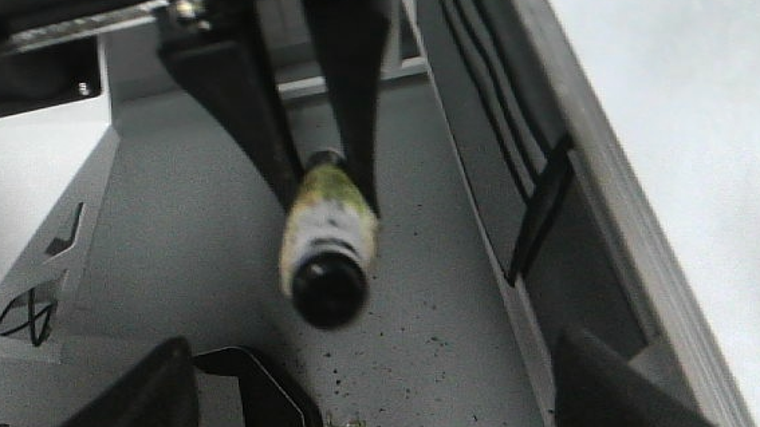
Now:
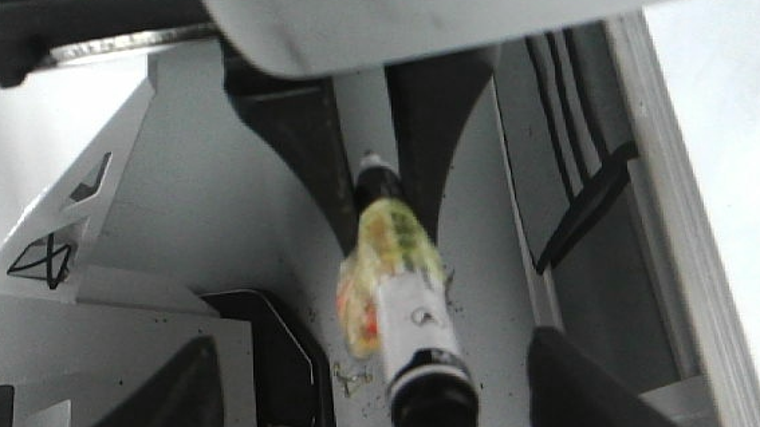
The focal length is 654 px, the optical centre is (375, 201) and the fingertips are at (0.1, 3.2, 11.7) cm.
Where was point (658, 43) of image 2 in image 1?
[565, 24]
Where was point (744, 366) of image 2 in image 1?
[694, 314]
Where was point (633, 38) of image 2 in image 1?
[545, 26]
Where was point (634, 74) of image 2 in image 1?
[551, 56]
